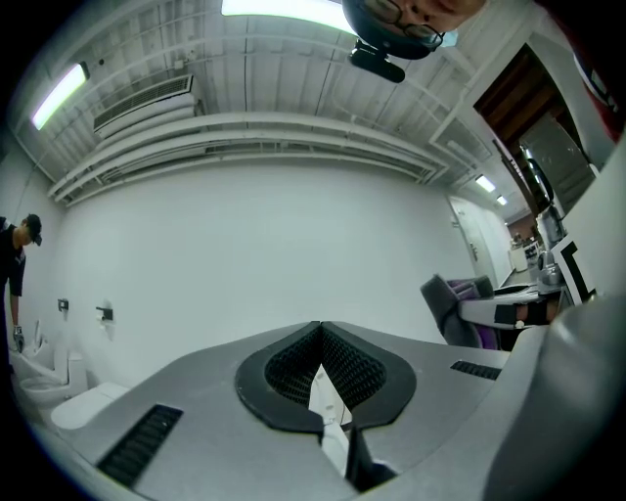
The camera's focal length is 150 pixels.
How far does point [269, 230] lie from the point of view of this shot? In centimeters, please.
Approximately 114.2 centimeters.
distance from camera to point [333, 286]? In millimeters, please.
Approximately 1094 millimeters.
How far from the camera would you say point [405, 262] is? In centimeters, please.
Approximately 132.5 centimeters.
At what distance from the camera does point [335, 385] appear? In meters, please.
Approximately 0.083 meters.
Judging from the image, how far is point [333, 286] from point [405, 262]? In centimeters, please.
Approximately 80.8 centimeters.
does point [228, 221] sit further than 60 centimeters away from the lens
Yes.
